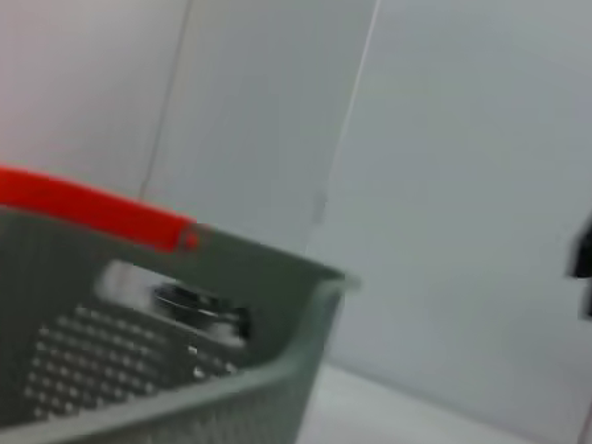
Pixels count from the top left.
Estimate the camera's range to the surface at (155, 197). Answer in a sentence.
The z-distance from the camera to the surface at (155, 197) is 71.1 centimeters.
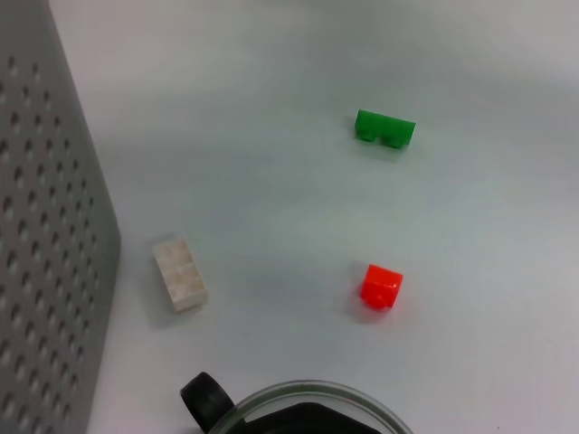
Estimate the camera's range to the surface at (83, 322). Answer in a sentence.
The z-distance from the camera to the surface at (83, 322) is 19.9 centimeters.
